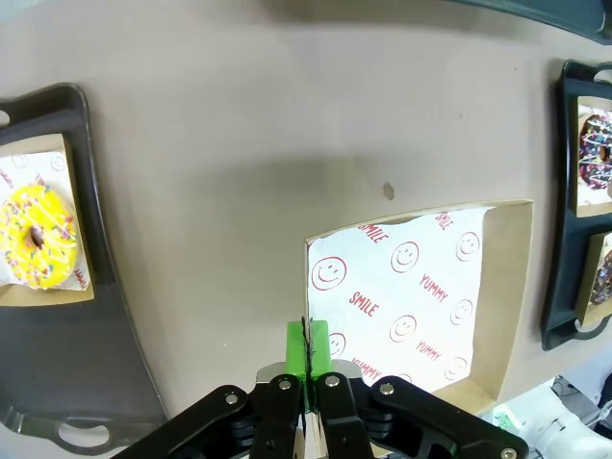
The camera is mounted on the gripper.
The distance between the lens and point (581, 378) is 145 centimeters.
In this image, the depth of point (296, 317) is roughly 33 centimeters.
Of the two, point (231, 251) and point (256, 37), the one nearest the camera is point (256, 37).
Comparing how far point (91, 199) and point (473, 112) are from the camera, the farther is point (473, 112).
